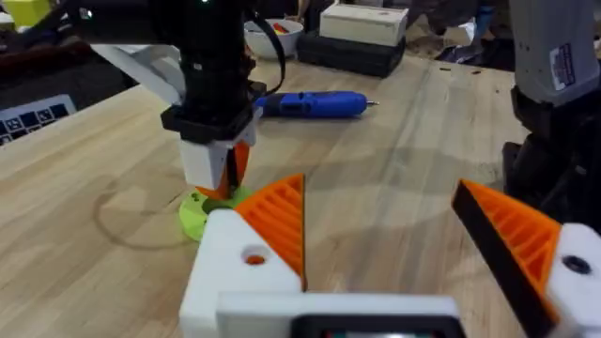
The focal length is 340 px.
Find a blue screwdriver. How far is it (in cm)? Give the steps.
Position in the image: (310, 103)
Edge pixels: (315, 91), (316, 117)
Size in the image = √((316 − 315)² + (117 − 91)²) = 26 px
True size ≈ 4.6 cm
Depth = focal length × true size ÷ size in the image = 340 × 4.6 ÷ 26 = 60.2 cm
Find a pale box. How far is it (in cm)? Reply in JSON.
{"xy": [361, 23], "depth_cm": 78.1}
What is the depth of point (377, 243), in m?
0.381
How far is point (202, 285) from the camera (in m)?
0.120
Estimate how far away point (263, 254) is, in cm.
13.6
